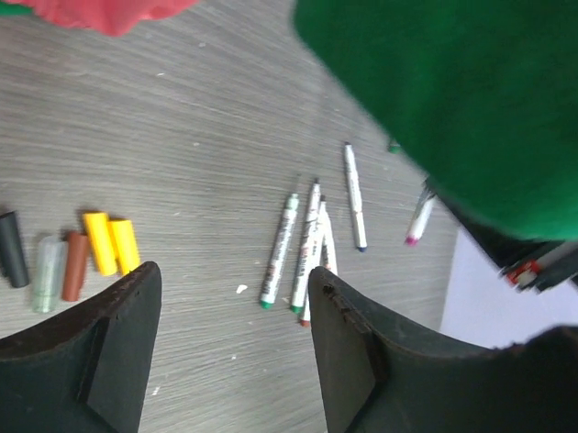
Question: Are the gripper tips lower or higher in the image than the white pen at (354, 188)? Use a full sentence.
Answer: The gripper tips are lower in the image.

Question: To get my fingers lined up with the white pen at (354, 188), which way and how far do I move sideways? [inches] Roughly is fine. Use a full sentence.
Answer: Compared with the fingertips, the white pen at (354, 188) sits off to the side by 5 in to the right.

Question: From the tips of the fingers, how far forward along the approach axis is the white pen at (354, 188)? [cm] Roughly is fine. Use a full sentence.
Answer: The white pen at (354, 188) lies ahead of the gripper tips, along the gripper axis, by 22 cm.

